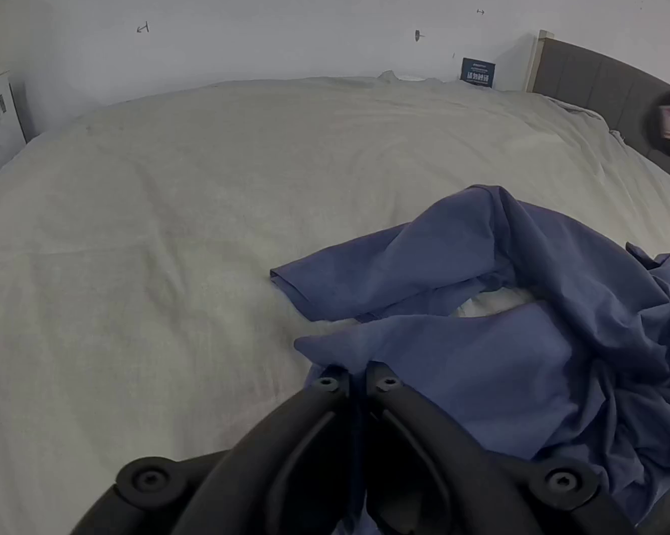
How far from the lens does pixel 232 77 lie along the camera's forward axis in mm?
790

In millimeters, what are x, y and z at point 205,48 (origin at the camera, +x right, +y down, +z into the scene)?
(-446, -711, 700)

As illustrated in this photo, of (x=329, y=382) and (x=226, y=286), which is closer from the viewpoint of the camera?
(x=329, y=382)

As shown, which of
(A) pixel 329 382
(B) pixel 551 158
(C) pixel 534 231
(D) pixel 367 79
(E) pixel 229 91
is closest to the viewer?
(A) pixel 329 382

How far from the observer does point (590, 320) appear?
152mm

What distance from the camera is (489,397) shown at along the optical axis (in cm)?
13.8

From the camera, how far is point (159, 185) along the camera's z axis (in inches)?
12.14

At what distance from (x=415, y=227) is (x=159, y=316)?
0.21m

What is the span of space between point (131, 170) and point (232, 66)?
68.8 cm

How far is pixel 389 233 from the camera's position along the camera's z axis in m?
0.21

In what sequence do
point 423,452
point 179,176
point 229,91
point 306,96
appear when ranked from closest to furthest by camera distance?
point 423,452
point 179,176
point 306,96
point 229,91

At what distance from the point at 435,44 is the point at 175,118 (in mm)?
952

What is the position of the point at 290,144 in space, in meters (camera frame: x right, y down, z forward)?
(-0.065, -0.175, 0.382)

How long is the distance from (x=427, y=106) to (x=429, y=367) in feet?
1.98

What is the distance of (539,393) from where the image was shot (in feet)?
0.45

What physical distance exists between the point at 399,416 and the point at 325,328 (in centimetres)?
12.2

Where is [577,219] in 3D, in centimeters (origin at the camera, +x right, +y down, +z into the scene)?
(33.5, -5.9, 29.8)

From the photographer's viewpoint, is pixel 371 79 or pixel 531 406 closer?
pixel 531 406

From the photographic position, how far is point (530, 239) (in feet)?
0.63

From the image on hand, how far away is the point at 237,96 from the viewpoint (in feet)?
1.92

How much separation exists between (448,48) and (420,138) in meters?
0.81

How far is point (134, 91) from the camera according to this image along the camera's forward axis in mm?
731

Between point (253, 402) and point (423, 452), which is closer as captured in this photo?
point (423, 452)
